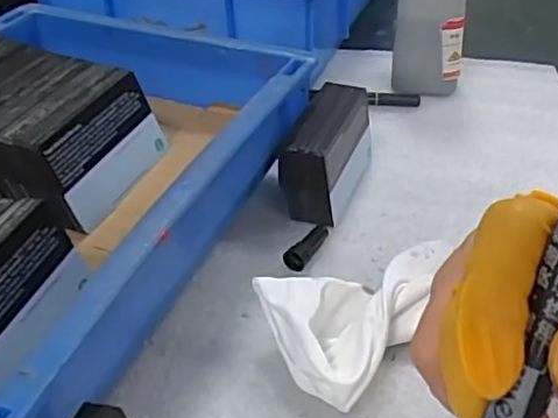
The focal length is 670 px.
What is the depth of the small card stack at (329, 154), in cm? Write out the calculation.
Edge pixels: (361, 87), (292, 219)
Real span ~ 9.6 cm
Apparent span = sqrt((361 - 292)**2 + (219 - 87)**2) = 149 px
Distance from the camera = focal length * real span / apparent span = 670 * 9.6 / 149 = 43.2 cm
